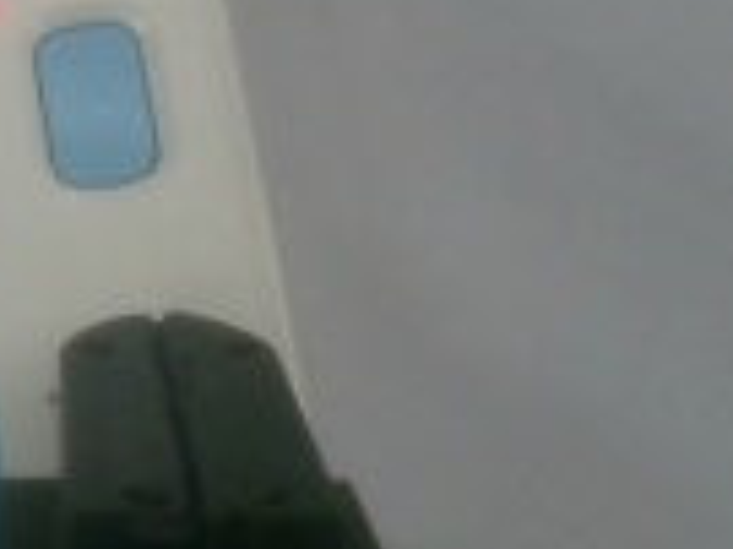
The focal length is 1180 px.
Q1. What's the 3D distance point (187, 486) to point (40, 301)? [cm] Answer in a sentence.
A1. From point (187, 486) to point (40, 301) it is 4.4 cm.

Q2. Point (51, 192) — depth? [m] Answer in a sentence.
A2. In camera coordinates, point (51, 192) has a depth of 0.119 m.

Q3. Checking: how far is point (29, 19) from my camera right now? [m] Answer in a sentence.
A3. Relative to the camera, point (29, 19) sits at a depth of 0.123 m.

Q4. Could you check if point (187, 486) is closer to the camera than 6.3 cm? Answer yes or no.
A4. no

